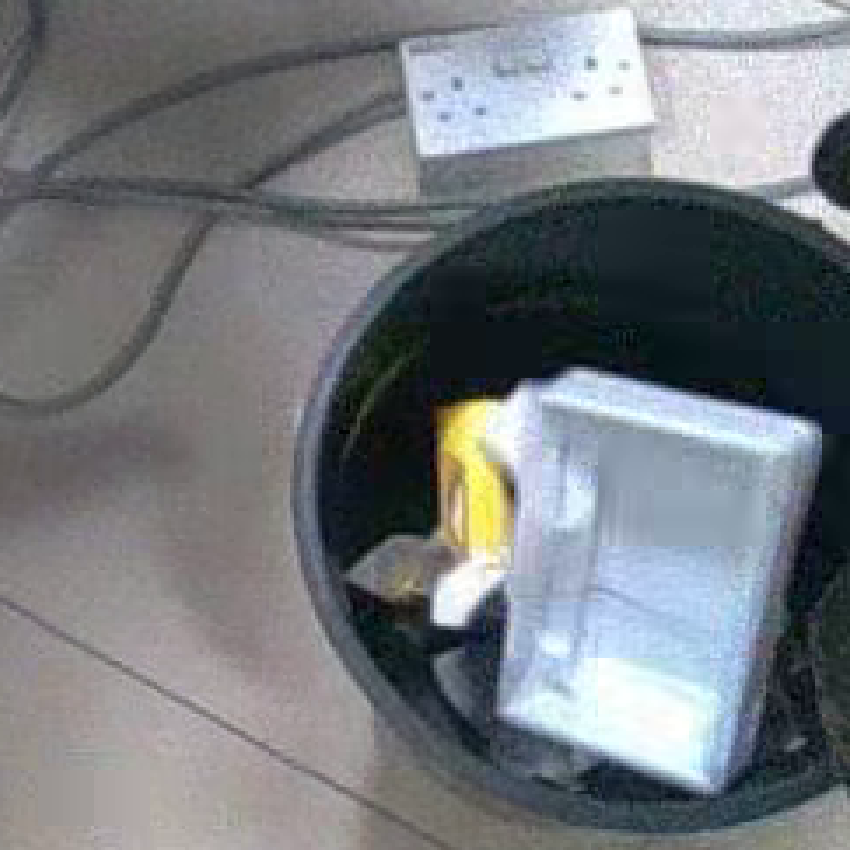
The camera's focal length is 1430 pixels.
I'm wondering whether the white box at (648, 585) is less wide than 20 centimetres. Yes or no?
yes

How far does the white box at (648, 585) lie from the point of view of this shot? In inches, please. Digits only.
22

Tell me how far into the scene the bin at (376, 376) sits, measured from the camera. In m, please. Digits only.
0.56

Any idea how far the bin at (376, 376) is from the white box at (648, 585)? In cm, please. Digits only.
13

